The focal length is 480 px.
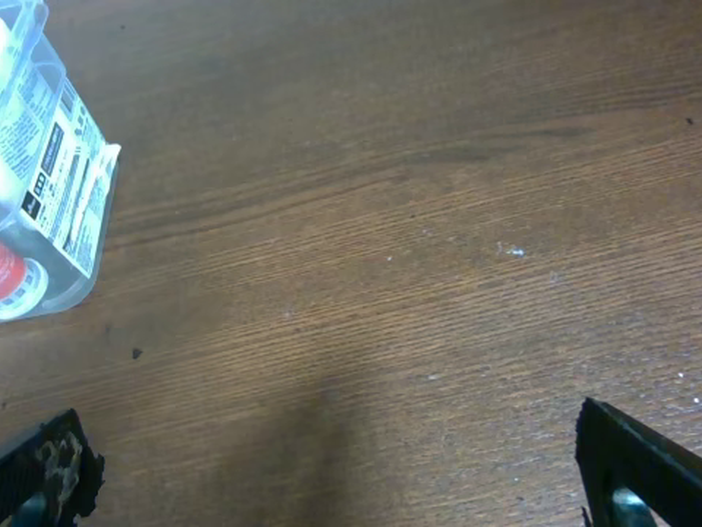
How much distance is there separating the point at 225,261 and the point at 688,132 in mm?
245

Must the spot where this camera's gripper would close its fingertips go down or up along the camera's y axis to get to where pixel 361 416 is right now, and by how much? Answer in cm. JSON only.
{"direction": "down", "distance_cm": 2.7}

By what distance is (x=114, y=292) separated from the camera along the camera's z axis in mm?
237

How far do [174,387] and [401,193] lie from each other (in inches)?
5.77

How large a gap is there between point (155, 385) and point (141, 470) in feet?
0.117

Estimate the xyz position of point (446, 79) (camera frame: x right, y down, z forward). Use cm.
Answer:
(5.8, -11.3, 29.7)

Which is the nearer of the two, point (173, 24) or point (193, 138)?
point (193, 138)

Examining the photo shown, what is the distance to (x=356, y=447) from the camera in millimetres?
187

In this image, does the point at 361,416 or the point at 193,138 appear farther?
the point at 193,138

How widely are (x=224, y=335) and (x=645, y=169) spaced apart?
0.220m

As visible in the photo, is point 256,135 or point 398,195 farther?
point 256,135

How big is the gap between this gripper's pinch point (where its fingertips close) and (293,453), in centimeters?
10.3

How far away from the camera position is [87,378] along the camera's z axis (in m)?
0.212

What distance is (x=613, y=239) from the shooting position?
0.225 m

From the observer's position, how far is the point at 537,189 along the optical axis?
24.5cm

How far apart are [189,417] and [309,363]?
0.056 m

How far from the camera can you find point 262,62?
330 mm

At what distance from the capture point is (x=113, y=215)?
26.5 cm

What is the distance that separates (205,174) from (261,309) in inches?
3.96

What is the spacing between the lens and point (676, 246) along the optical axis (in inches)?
8.65

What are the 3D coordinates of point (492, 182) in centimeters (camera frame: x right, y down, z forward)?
(7.2, -4.2, 25.0)

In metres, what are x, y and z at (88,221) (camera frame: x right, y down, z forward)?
(-0.136, -0.021, 0.234)

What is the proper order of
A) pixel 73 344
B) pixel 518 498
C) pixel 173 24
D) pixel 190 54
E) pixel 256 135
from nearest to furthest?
pixel 518 498, pixel 73 344, pixel 256 135, pixel 190 54, pixel 173 24

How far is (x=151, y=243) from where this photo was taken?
252mm

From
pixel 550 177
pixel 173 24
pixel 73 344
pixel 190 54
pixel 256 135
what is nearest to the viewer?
pixel 73 344

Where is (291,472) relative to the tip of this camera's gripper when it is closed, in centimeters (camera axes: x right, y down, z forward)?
(-1.5, 4.7, 8.9)

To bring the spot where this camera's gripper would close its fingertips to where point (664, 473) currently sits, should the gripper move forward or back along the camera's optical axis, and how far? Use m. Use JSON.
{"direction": "back", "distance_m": 0.027}
